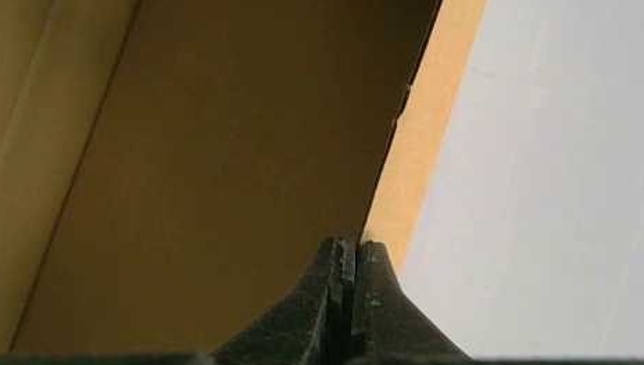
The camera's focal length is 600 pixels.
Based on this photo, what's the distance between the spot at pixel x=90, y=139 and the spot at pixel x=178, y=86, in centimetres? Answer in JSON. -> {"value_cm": 3.9}
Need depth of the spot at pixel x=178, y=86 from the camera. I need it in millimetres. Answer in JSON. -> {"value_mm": 213}
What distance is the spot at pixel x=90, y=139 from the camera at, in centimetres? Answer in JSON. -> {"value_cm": 22.4}
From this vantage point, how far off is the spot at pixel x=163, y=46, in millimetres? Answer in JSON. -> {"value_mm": 218}
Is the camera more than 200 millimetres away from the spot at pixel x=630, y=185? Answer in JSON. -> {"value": true}
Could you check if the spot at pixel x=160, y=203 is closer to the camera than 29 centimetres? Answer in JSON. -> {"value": true}
